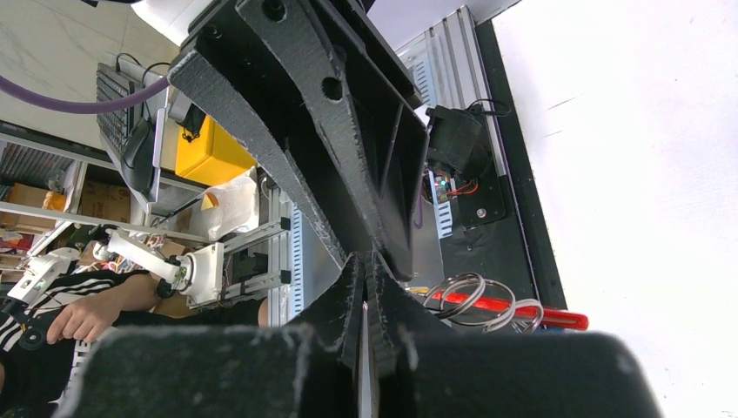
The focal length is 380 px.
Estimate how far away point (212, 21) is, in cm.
14.0
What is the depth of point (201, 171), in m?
2.419
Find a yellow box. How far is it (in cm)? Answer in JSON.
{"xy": [213, 158], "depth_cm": 227.5}
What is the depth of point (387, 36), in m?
0.767
